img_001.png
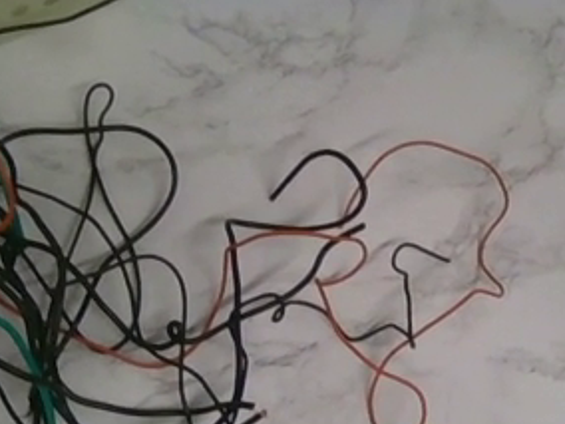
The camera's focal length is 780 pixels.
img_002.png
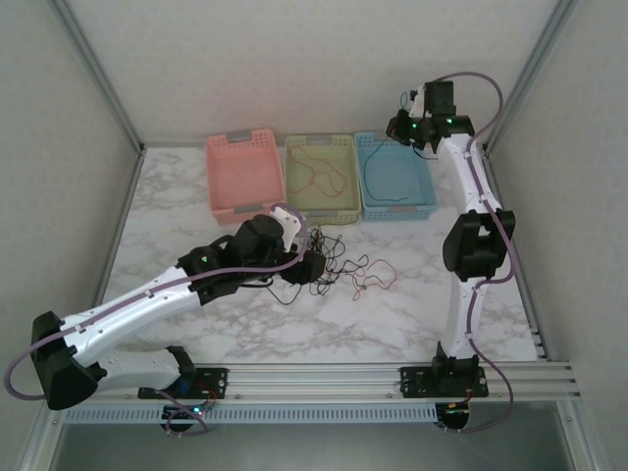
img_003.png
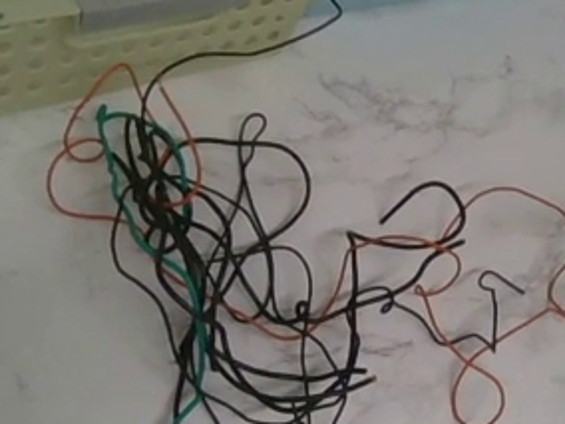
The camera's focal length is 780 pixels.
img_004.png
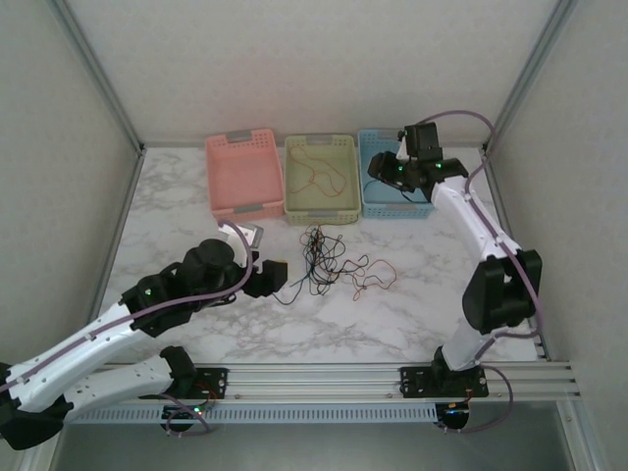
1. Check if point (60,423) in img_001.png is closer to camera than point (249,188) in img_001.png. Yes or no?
yes
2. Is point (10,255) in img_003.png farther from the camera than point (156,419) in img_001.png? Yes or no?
yes
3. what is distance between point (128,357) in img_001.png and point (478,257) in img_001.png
17.5 cm
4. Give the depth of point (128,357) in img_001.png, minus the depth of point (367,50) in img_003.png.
-17.7 cm
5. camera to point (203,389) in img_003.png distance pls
34.8 cm
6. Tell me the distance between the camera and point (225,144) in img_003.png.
42.0 cm
